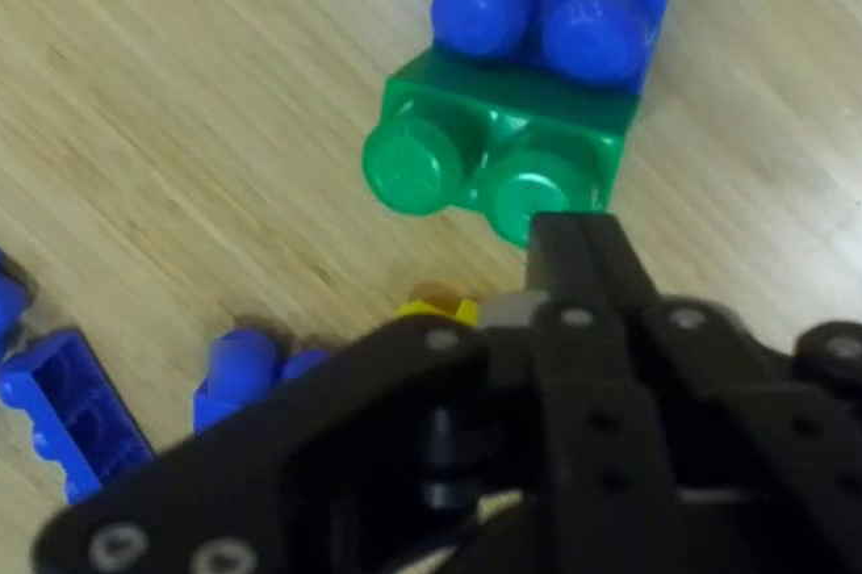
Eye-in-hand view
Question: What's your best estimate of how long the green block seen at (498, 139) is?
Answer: 6.2cm

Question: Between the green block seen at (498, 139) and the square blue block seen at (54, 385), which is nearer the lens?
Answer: The green block

